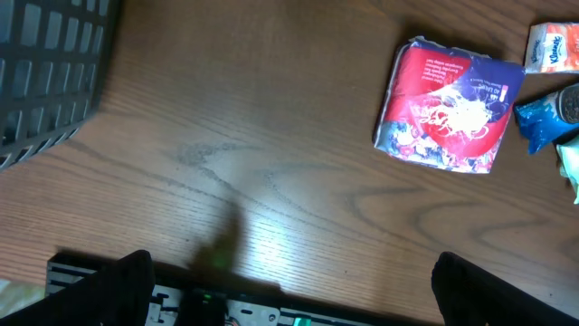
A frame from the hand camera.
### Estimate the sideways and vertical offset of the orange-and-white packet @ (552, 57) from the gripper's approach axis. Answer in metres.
Shift 0.288m right and 0.036m up.

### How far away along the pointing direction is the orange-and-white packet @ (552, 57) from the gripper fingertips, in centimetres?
27.1cm in the pointing direction.

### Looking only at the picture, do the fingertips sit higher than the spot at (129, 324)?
Yes.

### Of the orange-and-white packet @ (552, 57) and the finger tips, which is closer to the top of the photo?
The orange-and-white packet @ (552, 57) is closer to the top edge than the finger tips.

